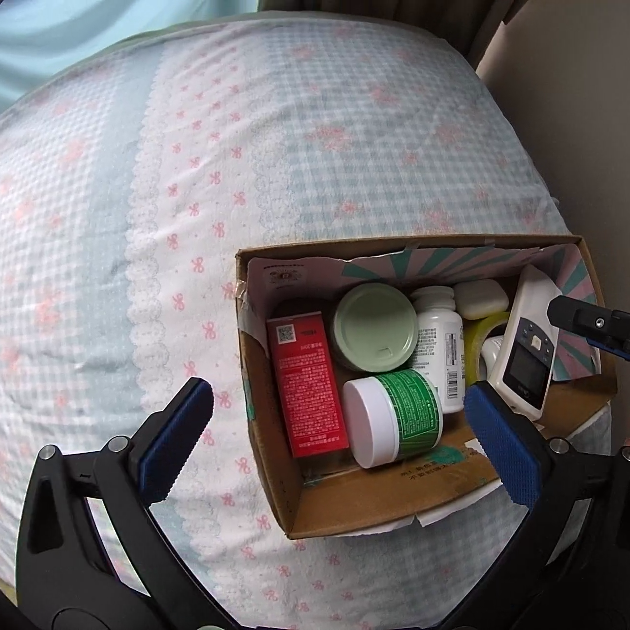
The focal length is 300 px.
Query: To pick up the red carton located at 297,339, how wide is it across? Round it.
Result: 4 cm
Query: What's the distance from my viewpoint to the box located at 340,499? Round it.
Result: 17 cm
